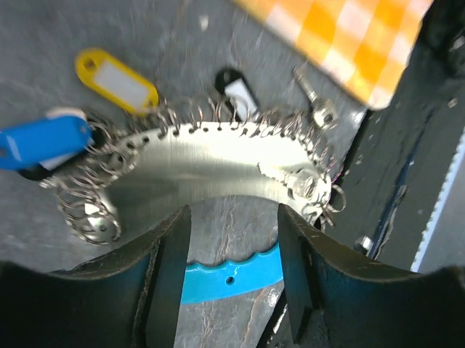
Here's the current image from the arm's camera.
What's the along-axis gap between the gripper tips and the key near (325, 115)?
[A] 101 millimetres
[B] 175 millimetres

A

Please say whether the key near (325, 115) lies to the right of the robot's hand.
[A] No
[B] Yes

B

